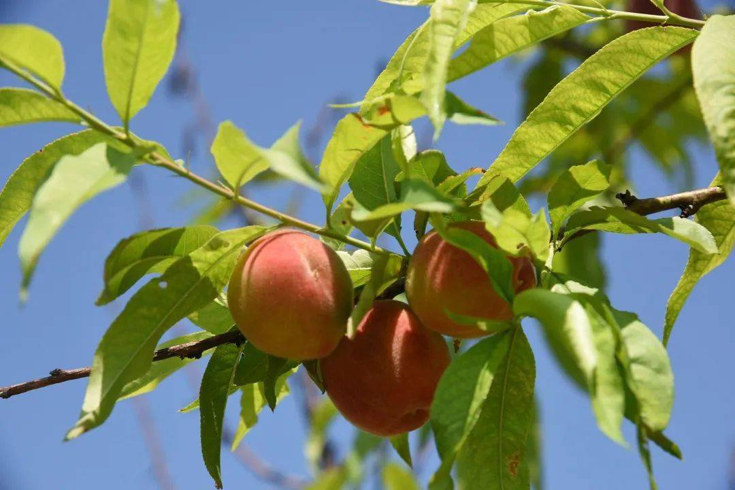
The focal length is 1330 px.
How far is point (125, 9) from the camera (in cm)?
56.8
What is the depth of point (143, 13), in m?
0.570
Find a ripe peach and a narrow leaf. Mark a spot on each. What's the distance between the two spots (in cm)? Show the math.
Ripe peach: pixel (386, 371), depth ~ 63.7 cm
Narrow leaf: pixel (585, 95), depth ~ 64.2 cm
Offset in the image plane ~ 16.3 cm
Depth offset = 64.2 - 63.7 = 0.5 cm
Total distance = sqrt(offset in the image plane**2 + depth offset**2) = sqrt(16.3**2 + 0.5**2) = 16.3 cm
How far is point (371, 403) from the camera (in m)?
0.643
